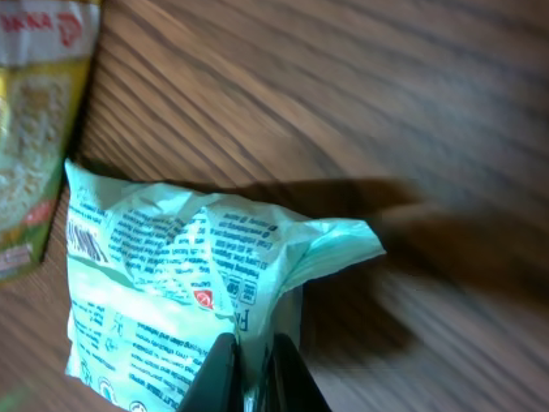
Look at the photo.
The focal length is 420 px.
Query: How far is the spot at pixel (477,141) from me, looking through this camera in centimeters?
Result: About 9.2 cm
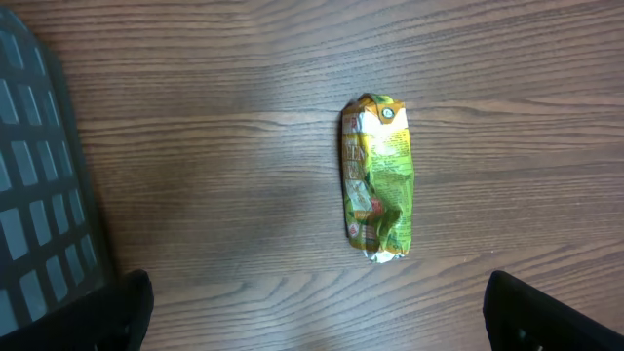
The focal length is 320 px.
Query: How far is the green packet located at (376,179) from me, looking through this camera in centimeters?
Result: About 25.9 cm
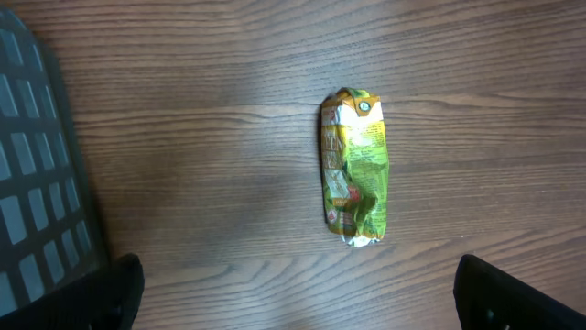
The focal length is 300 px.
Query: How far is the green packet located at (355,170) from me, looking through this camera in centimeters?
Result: About 25.9 cm
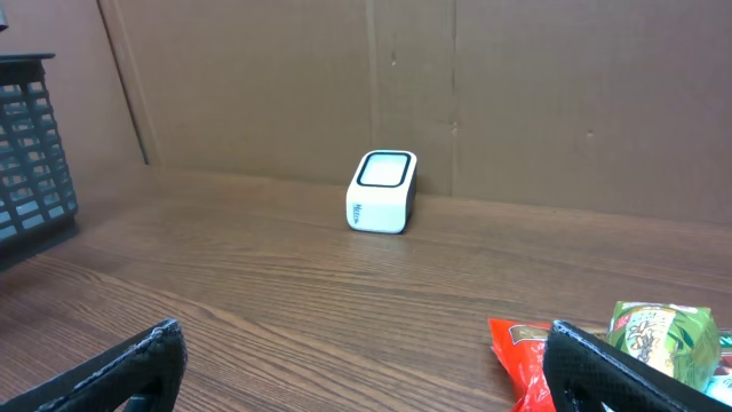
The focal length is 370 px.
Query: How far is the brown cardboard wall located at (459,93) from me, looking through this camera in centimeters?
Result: About 58.5 cm
